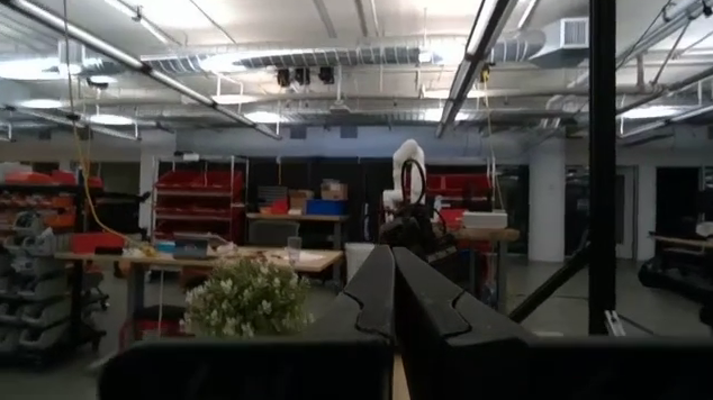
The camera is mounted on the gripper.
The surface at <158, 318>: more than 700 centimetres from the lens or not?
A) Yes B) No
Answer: B
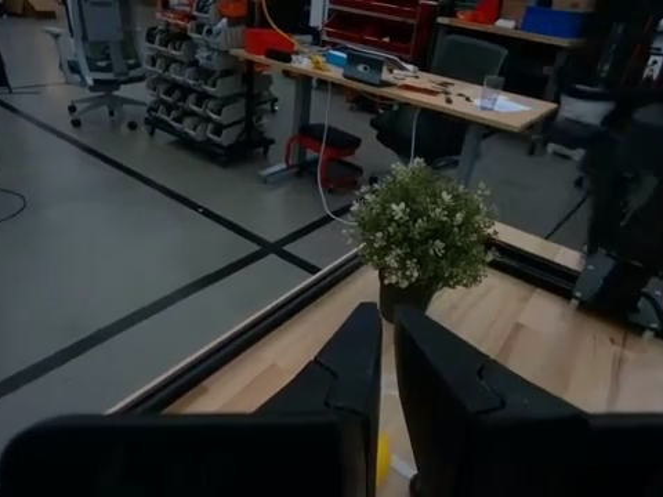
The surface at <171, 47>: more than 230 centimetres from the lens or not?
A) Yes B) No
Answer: A
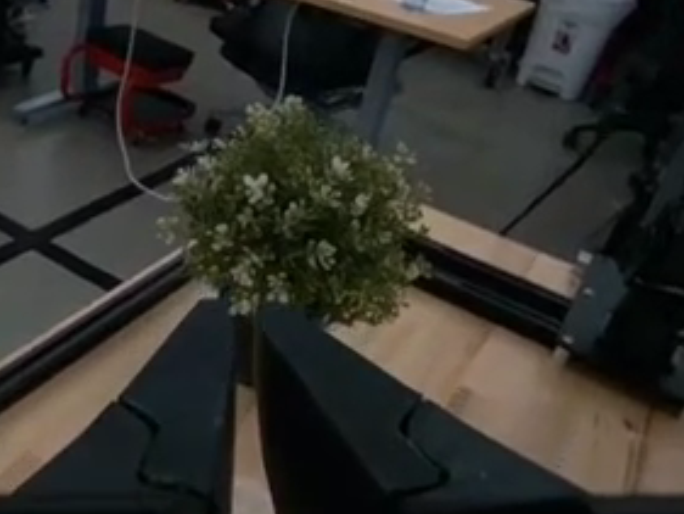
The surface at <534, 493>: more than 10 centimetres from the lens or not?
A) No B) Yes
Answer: A
